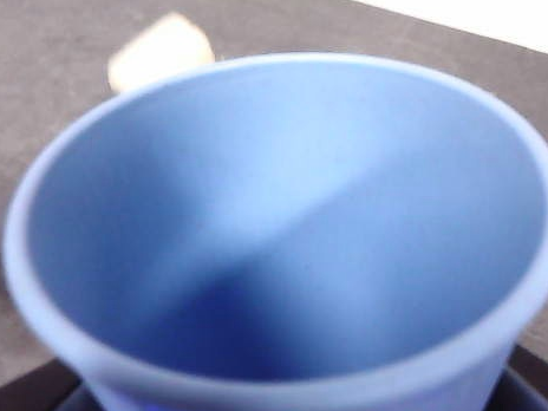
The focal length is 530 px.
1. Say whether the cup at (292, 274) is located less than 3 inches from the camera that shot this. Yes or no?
no
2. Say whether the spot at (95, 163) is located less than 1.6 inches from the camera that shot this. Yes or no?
no
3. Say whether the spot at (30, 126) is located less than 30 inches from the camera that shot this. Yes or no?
yes
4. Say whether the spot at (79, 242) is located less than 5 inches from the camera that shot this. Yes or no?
yes
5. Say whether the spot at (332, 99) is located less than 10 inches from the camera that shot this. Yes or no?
yes
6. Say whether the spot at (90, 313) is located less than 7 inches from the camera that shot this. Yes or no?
yes
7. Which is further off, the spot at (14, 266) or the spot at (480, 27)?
the spot at (480, 27)
